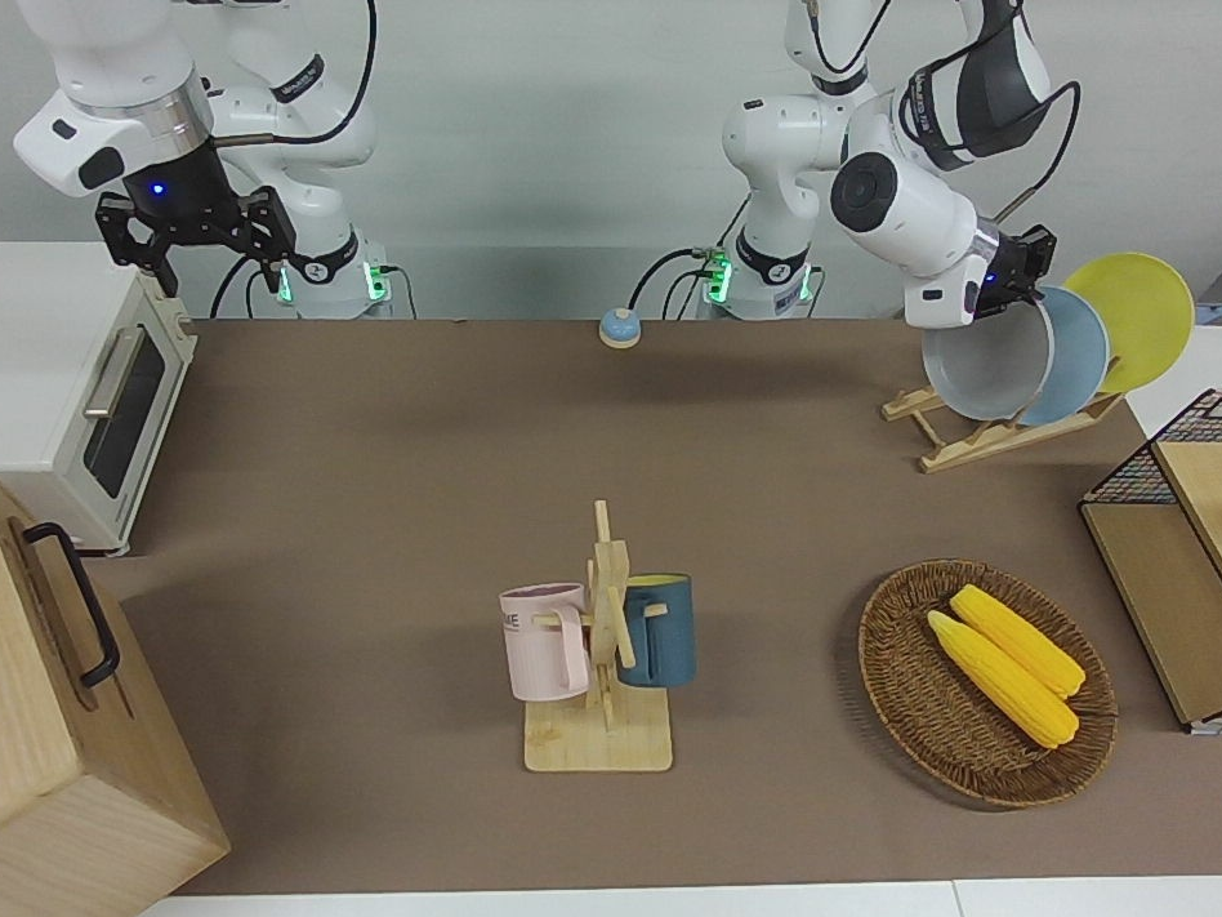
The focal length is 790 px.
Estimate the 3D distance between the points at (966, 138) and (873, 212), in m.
0.104
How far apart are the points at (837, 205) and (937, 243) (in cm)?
10.3
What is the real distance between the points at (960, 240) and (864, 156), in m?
0.134
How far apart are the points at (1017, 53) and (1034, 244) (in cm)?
24.8
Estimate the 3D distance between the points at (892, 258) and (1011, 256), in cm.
15.9
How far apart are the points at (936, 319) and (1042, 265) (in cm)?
17.6
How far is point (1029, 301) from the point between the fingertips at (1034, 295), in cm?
2.3
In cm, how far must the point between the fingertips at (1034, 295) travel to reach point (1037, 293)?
2.5
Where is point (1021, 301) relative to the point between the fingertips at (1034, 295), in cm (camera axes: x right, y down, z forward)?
-2.2, 0.9, -1.2
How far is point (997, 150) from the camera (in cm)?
72.5
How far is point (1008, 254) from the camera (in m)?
0.830
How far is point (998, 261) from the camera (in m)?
0.824
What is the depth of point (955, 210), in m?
0.755
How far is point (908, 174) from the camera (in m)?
0.718
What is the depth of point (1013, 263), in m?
0.838
